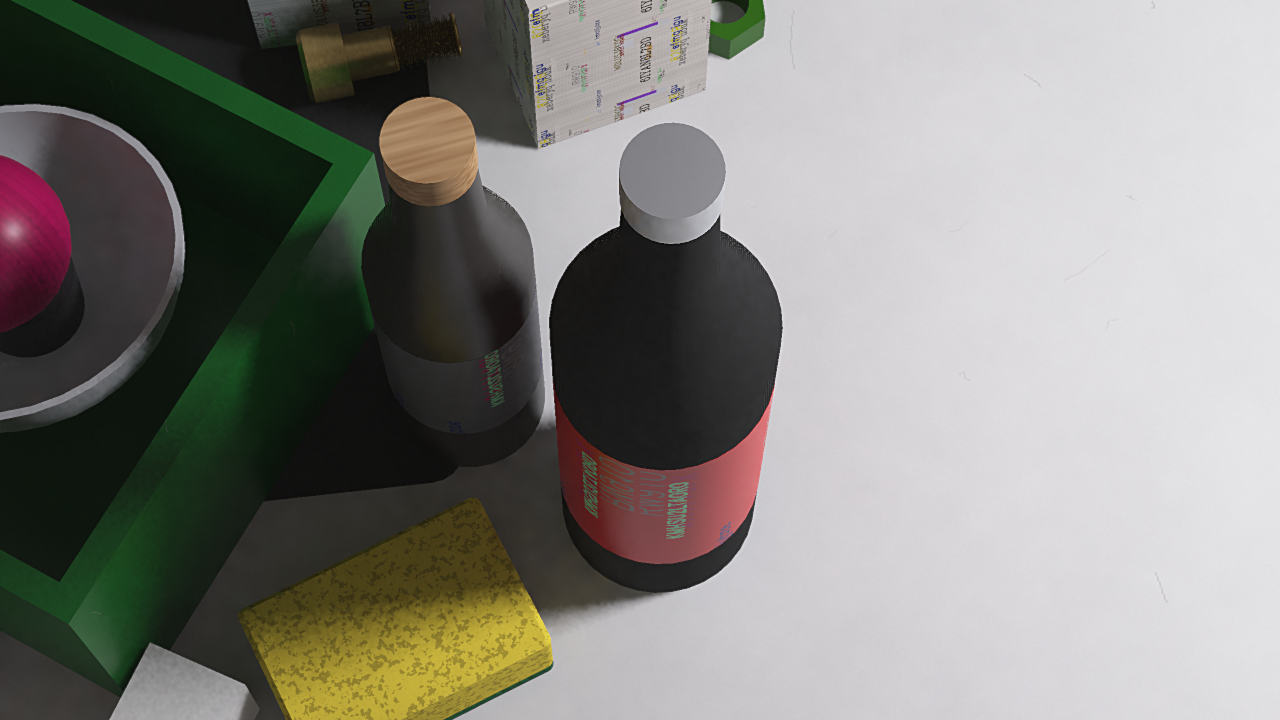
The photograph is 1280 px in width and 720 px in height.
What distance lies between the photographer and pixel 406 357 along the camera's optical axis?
0.871 metres

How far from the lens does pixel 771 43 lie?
1043mm

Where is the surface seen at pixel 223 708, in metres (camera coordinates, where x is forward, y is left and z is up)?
(0.898, 0.153, -0.128)

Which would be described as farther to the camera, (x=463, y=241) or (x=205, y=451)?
(x=205, y=451)

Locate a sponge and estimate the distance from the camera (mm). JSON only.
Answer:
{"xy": [403, 627], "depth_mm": 908}

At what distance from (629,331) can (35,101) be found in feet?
1.182

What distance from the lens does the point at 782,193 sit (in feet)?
3.339

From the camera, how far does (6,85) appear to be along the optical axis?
3.287 ft

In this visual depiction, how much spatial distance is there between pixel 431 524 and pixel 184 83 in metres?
0.187

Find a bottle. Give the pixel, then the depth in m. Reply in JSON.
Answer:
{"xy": [663, 373], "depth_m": 0.762}

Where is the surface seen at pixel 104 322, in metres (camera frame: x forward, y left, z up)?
(0.938, 0.205, 0.014)

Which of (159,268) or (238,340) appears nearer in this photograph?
(238,340)

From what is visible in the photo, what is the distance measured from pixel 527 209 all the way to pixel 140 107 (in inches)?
6.55

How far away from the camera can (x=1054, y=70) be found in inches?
40.91

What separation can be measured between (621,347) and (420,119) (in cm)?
9.6

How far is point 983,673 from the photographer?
3.099ft

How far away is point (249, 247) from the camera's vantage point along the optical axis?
100.1 centimetres

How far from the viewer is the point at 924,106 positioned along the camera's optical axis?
3.388 ft

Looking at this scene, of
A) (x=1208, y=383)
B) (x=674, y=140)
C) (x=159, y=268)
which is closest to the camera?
(x=674, y=140)
